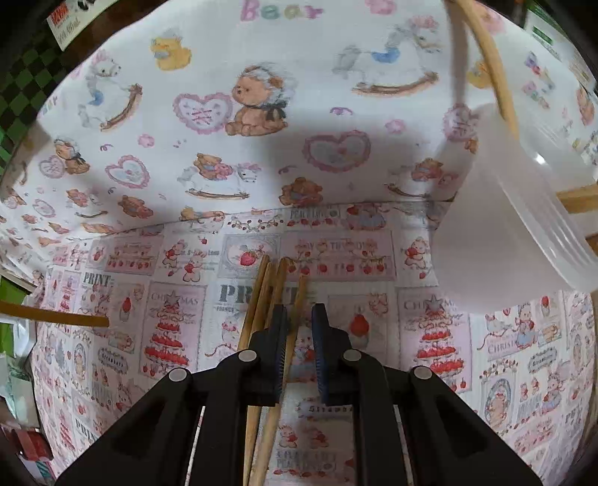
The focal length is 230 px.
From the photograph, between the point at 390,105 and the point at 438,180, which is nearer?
the point at 390,105

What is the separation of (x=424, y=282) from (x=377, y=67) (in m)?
0.124

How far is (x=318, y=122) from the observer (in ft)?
0.318

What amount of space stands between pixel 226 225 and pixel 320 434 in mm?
155

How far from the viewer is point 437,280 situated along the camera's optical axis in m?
0.130

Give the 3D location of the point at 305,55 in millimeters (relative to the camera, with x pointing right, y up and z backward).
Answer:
(2, 75, -64)

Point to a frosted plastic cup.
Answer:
(516, 220)

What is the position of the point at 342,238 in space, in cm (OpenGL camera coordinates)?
(2.9, 0.9, -15.0)

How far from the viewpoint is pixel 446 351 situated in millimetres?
111

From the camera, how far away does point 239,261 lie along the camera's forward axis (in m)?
0.151

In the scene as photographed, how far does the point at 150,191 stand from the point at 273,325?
0.124 meters

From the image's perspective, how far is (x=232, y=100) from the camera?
3.21 inches

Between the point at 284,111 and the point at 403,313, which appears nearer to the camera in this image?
the point at 284,111

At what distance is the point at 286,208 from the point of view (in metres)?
0.163

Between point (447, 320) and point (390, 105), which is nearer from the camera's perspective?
point (390, 105)

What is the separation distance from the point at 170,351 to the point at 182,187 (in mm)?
111

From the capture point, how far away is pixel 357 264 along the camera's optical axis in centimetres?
14.1

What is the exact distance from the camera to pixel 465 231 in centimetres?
9.4
